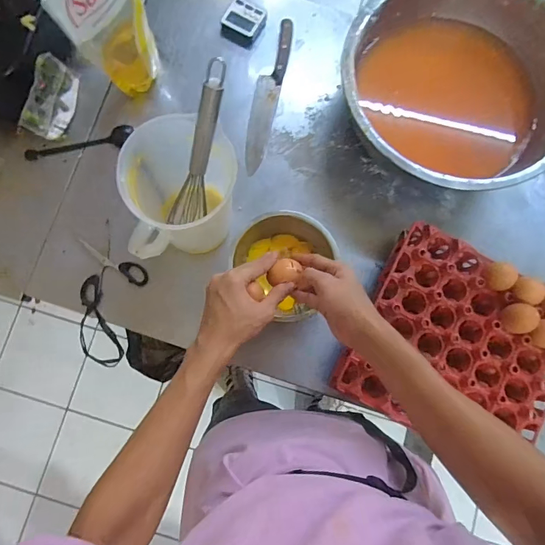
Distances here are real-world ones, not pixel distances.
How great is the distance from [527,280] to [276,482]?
49.1 cm

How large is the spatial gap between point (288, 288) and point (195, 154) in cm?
22.1

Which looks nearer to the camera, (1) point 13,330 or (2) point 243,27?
(2) point 243,27

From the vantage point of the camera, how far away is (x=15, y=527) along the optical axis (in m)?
1.44

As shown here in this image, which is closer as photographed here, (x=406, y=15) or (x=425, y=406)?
(x=425, y=406)

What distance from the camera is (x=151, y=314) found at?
688mm

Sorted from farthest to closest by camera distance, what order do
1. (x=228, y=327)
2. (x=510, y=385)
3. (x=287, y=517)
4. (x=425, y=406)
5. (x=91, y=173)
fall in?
(x=91, y=173) → (x=510, y=385) → (x=228, y=327) → (x=425, y=406) → (x=287, y=517)

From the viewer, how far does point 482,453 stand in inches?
15.70

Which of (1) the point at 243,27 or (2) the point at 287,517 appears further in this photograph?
(1) the point at 243,27

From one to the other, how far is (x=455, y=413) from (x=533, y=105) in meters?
0.63

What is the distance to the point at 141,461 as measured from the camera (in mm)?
391

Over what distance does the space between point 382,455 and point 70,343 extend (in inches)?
55.80

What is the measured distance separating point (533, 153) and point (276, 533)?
735mm

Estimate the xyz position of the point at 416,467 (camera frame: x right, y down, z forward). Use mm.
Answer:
(176, 239, 499)

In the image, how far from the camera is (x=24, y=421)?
1487 mm

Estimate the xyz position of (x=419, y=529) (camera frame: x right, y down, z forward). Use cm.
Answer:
(12.4, 21.8, 34.4)

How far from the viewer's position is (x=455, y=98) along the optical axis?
90.4cm

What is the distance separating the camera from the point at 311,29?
778 millimetres

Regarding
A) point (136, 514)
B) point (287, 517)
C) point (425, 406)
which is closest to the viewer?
point (287, 517)

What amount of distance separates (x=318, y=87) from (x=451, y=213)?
1.111 ft

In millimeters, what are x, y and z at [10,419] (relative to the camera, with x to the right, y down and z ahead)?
(-1001, 561, 1485)

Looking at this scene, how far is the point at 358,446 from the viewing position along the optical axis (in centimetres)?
47.8

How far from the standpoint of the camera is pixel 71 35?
55.1 centimetres
